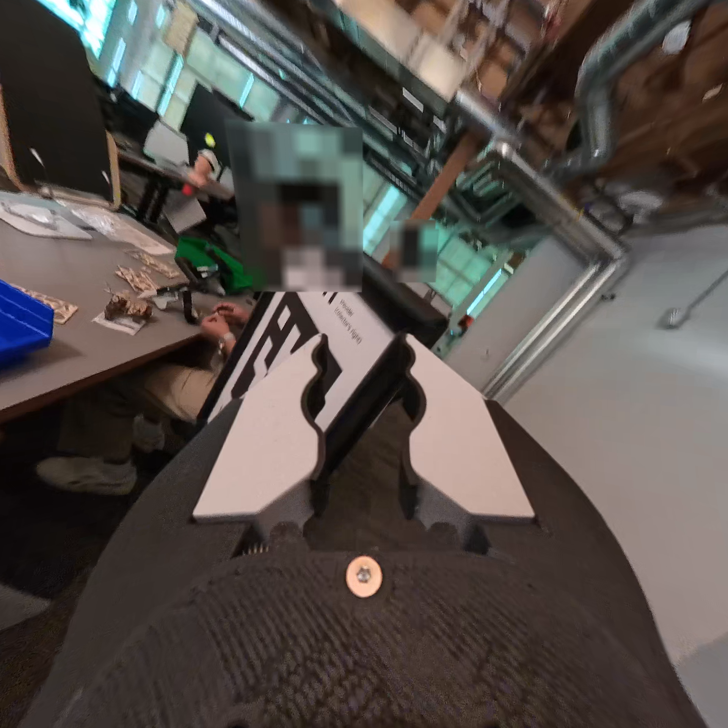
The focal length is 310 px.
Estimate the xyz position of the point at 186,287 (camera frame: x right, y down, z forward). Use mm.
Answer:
(-562, -242, 968)

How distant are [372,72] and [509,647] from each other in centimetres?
606.0

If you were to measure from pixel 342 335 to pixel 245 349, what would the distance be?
0.217m

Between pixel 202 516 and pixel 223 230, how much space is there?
572.0cm

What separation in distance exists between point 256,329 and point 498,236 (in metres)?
5.385

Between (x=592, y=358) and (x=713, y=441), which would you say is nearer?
(x=713, y=441)

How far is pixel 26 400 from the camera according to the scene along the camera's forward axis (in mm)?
498

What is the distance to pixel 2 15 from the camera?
0.728m

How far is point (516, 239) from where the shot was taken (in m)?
4.207

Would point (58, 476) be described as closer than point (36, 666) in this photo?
No

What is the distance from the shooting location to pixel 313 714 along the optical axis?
0.037 metres

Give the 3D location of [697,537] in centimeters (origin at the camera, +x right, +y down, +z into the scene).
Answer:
(162.3, 84.4, 148.6)

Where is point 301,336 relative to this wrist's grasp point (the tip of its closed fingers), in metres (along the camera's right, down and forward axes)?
(-0.066, -0.015, 0.169)

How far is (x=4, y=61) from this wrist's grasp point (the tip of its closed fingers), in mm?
1263

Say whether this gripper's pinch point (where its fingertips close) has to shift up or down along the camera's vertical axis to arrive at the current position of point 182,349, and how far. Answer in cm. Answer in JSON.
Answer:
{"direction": "up", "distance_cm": 3.5}

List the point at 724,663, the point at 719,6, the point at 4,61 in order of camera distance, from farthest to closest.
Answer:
1. the point at 719,6
2. the point at 724,663
3. the point at 4,61

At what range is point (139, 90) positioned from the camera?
4545mm

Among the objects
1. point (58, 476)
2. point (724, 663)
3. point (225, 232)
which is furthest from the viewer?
point (225, 232)

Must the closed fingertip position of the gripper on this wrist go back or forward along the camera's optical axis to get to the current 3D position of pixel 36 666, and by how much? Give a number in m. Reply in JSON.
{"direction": "forward", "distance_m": 0.589}

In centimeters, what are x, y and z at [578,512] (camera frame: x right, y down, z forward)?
(4.4, 3.1, 6.3)

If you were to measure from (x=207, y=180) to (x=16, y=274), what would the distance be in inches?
158.48

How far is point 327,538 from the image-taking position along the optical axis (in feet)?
4.983

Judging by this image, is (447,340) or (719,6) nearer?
(719,6)

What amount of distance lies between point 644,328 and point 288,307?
123.00 inches

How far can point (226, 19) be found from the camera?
4.185 meters

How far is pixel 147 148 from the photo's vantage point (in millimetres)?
3464

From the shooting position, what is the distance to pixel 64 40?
0.868m
